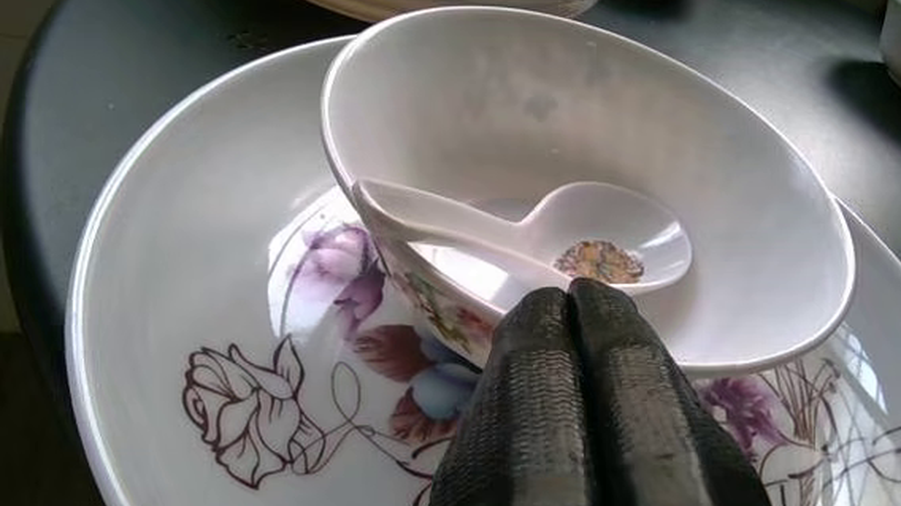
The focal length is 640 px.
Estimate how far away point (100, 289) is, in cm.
12.0
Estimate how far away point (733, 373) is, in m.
0.128
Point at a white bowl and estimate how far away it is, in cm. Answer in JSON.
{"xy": [484, 107], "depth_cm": 19.6}
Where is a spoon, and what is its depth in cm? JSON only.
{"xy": [582, 214], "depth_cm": 19.9}
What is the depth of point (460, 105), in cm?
19.1
